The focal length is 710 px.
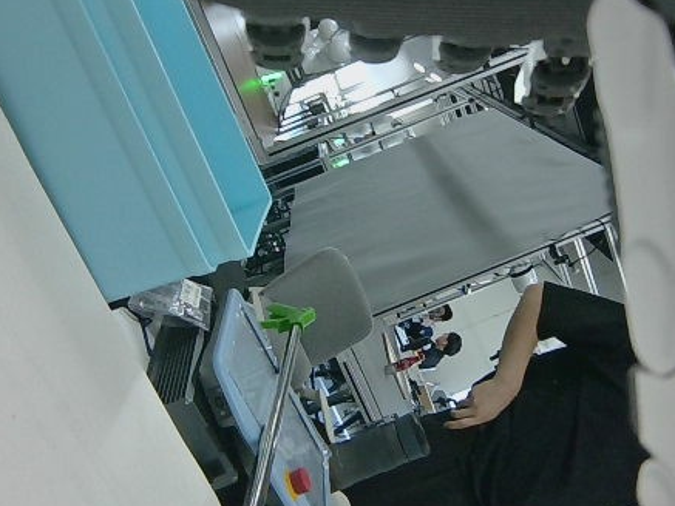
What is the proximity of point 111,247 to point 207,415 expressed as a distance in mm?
252

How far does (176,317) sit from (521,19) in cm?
77.2

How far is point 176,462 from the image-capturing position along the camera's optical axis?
60.1 cm

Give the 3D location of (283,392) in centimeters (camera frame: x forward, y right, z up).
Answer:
(88.4, -6.5, -16.9)

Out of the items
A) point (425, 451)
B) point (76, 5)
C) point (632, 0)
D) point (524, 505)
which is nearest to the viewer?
point (632, 0)

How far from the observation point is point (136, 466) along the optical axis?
0.533 m

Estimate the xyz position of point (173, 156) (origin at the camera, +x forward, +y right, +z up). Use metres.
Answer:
(0.552, -0.124, 0.074)

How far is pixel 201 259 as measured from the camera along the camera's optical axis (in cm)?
57.3

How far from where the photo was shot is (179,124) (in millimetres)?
544

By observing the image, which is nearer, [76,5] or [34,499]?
[34,499]

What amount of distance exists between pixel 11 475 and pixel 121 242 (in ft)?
0.700

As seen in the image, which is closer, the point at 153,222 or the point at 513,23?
the point at 513,23

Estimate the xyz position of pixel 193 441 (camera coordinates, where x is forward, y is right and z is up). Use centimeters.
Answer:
(74.8, -14.4, -19.1)

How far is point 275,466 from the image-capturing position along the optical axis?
0.770 m

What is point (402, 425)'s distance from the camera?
1164mm

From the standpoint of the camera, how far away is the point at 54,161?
552 mm

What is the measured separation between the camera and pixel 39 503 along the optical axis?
41.3 centimetres

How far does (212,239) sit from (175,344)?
295 mm

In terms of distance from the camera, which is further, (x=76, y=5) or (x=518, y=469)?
(x=518, y=469)

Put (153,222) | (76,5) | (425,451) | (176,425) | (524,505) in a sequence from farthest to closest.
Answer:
1. (524,505)
2. (425,451)
3. (176,425)
4. (153,222)
5. (76,5)

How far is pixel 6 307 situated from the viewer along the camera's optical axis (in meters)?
0.453

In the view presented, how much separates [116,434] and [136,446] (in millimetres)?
26

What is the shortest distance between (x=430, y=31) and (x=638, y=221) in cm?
3.6
